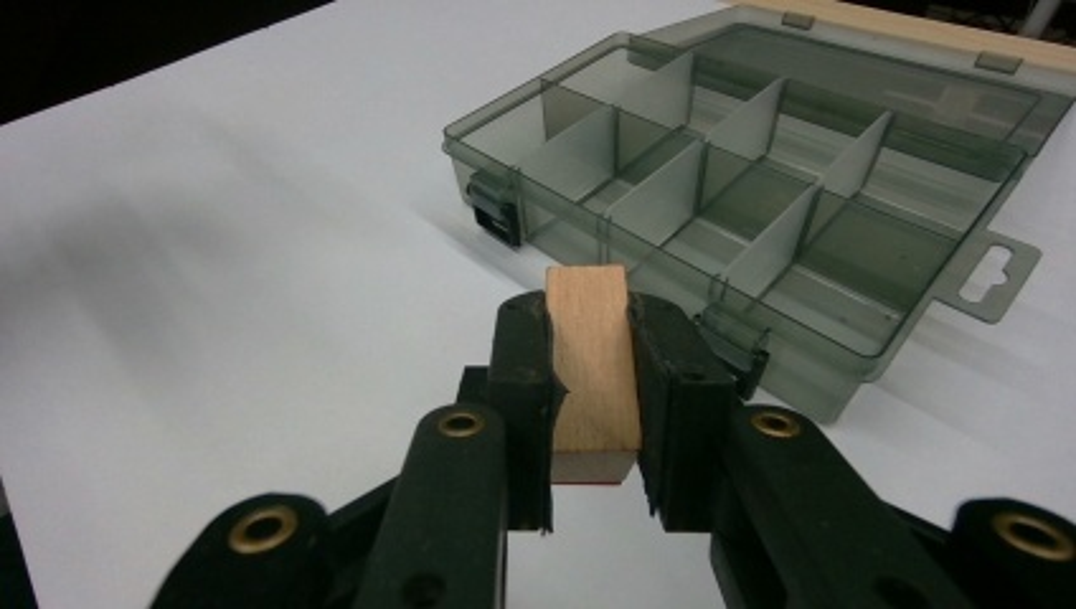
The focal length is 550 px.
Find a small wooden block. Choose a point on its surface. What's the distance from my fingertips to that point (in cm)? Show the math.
Where the fingertips would meet: at (580, 336), depth ≈ 11.2 cm
Small wooden block: at (590, 364), depth ≈ 8.1 cm
Ahead = object depth - fingertip depth = 8.1 - 11.2 = -3.1 cm
Right of the fingertips ≈ -0.1 cm
Down from the fingertips ≈ 0.2 cm
Straight-line distance = sqrt(ahead^2 + right^2 + down^2) = sqrt((-3.1)^2 + (-0.1)^2 + 0.2^2) = 3.1 cm
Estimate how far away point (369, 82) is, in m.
0.380
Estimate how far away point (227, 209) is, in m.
0.295
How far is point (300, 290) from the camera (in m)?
0.248
